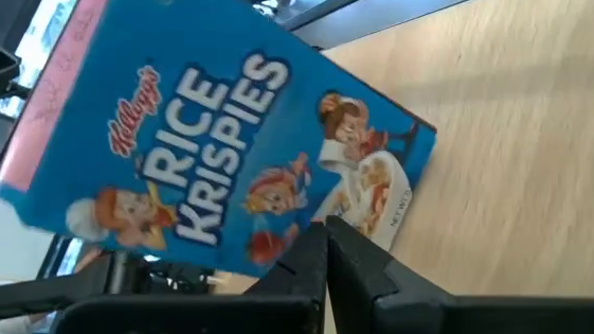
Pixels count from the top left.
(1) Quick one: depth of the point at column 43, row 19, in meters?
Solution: 2.956m
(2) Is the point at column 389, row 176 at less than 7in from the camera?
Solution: Yes
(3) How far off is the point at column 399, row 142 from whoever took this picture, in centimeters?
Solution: 13.3cm
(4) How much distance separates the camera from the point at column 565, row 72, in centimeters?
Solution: 11.8cm
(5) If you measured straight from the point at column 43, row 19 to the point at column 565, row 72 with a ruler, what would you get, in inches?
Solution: 152.3in
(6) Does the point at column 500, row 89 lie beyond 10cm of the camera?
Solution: Yes
